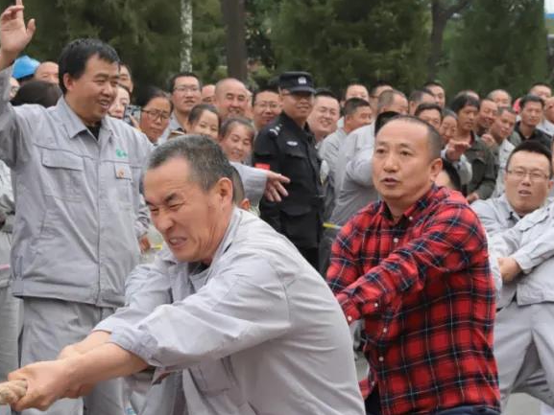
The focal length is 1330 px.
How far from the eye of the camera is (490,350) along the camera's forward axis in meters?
4.90

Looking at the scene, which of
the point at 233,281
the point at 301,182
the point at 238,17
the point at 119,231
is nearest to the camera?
the point at 233,281

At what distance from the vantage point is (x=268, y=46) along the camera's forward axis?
3048 centimetres

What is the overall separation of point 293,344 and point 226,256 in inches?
12.3

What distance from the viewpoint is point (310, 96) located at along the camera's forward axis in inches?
351

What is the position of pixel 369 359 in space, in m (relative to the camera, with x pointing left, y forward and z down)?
(-0.34, 4.93, 0.57)

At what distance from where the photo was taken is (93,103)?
18.5 feet

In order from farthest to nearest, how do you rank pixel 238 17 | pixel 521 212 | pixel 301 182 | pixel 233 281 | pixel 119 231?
pixel 238 17 → pixel 301 182 → pixel 521 212 → pixel 119 231 → pixel 233 281

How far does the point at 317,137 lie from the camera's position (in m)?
10.3

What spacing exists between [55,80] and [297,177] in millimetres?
1726

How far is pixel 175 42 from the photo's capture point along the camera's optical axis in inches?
591

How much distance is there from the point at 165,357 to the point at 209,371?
33 cm

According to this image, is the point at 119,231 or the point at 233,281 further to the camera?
the point at 119,231

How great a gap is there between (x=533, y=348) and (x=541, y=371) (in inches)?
7.1

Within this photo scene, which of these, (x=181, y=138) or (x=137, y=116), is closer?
(x=181, y=138)

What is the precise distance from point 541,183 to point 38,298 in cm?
259

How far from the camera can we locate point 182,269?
3.94 metres

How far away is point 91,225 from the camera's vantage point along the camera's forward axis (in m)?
5.60

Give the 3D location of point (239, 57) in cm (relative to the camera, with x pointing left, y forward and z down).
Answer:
(46, 1657, -186)

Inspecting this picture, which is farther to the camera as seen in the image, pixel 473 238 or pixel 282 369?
pixel 473 238

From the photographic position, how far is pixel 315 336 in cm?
373

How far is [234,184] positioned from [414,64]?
14.2 meters

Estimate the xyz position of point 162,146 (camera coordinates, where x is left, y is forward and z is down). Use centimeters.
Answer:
(33, 388, -18)
